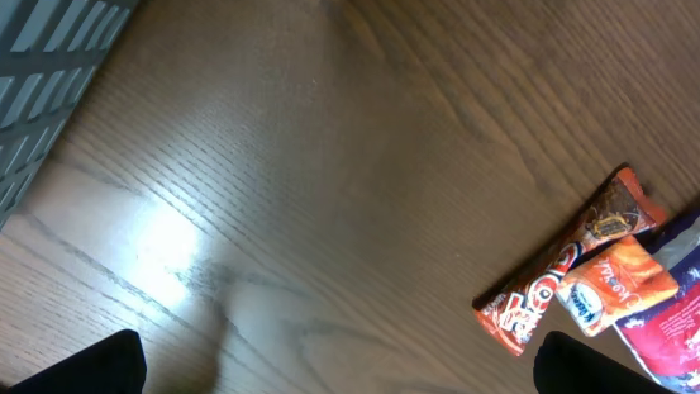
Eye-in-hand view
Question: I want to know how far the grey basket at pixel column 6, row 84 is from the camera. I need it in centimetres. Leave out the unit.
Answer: 14.4

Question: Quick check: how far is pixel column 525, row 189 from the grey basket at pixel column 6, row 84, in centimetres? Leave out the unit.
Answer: 33.5

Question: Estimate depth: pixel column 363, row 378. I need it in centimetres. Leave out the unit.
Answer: 36.8

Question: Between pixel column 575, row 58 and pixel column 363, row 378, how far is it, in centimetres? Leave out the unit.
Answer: 31.7

